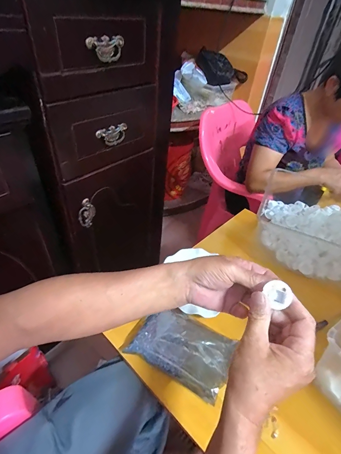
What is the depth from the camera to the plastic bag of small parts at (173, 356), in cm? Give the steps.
Edge pixels: (138, 328), (226, 380)
Physical size parallel to the image plane ≈ 19.4 cm
Size in pixels = √((226 − 138)² + (380 − 328)²) = 102 px
Focal length ≈ 260 px
Distance from the camera = focal length × physical size / size in pixels = 260 × 19.4 / 102 = 49.5 cm
